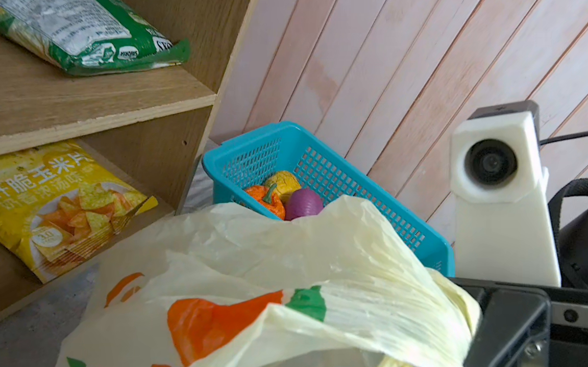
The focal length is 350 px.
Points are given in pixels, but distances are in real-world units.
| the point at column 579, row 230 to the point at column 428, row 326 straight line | 16.7 cm |
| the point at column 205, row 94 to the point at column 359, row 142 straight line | 33.6 cm |
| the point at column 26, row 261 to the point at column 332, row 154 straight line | 41.1 cm |
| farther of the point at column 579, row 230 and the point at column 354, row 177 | The point at column 354, row 177 |
